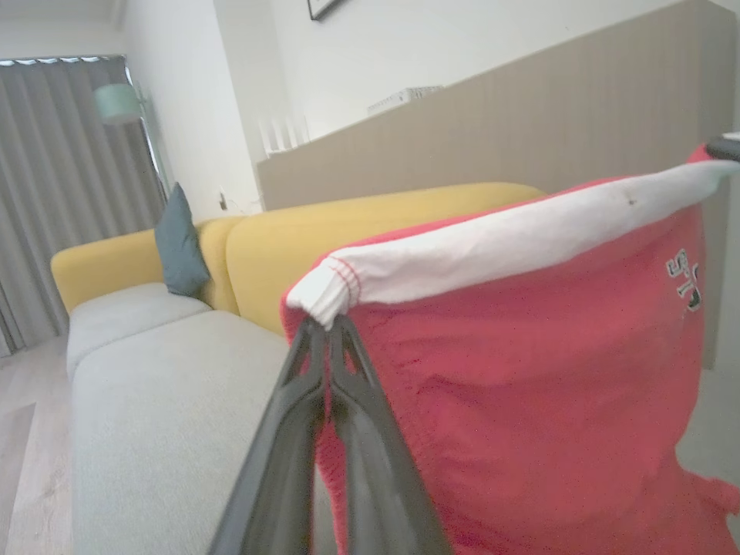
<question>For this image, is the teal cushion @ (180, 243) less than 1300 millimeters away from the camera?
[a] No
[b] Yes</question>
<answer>[a]</answer>
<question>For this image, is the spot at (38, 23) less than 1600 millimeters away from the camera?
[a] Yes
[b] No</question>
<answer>[b]</answer>
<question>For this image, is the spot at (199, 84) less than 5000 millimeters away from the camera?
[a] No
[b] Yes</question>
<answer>[b]</answer>
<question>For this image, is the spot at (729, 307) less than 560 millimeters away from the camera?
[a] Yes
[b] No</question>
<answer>[b]</answer>
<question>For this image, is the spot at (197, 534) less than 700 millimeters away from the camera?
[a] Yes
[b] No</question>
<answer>[a]</answer>
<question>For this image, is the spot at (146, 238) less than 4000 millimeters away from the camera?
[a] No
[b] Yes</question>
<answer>[b]</answer>
